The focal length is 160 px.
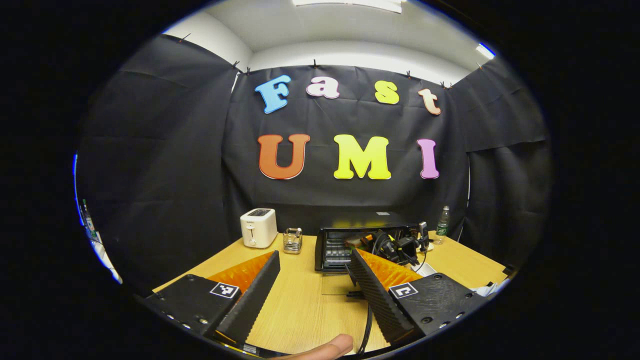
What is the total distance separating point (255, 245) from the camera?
60.7 centimetres

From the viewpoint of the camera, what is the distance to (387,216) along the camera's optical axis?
1.877 feet

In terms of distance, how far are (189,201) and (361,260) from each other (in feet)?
2.892

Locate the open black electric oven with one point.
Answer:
(348, 236)

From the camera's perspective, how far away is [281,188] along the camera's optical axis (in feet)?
2.983

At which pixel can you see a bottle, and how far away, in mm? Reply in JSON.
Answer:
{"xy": [441, 226], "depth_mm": 565}

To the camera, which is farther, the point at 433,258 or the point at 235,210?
the point at 235,210

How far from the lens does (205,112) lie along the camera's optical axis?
0.674 meters

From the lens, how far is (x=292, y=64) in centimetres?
95.8

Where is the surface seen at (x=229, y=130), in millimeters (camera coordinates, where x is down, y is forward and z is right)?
(-389, 874, -574)

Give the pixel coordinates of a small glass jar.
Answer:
(292, 240)

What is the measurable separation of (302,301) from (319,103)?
114.4cm

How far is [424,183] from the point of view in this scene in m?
0.857

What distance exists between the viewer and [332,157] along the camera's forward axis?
2.994 feet

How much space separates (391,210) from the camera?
34.28 inches

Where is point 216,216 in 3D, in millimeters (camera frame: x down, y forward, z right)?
(231, 814, -613)

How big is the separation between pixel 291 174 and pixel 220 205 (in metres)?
0.498

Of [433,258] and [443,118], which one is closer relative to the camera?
[433,258]

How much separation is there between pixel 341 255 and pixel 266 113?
1.029m

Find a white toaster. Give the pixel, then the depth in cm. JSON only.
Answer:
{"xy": [258, 227], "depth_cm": 61.0}

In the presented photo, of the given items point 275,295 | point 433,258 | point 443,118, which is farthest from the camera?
point 443,118
